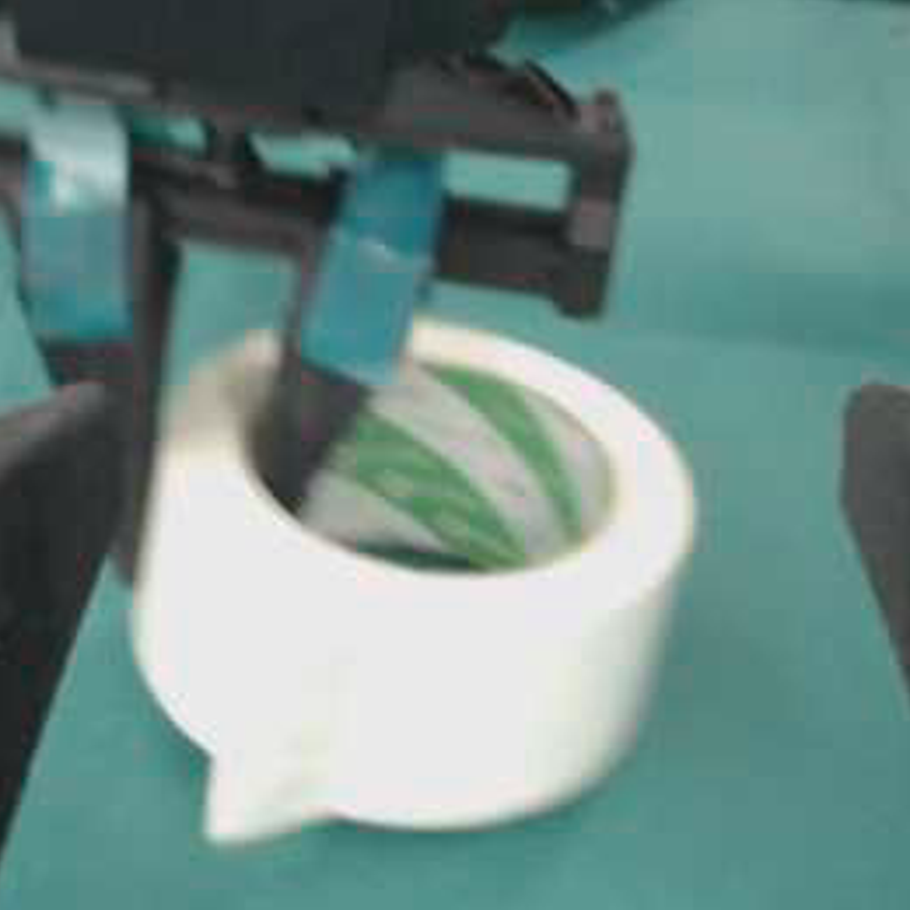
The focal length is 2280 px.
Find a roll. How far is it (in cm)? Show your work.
Pixel: (449, 687)
Edge pixels: (139, 595), (687, 559)
Size in the image = √((687 - 139)² + (595 - 559)²) = 549 px
Real size ≈ 10.3 cm
Distance from the camera = focal length × real size / size in the image = 2280 × 10.3 / 549 = 42.8 cm
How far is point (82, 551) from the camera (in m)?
0.149
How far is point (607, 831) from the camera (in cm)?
44.6
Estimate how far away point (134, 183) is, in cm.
39.2
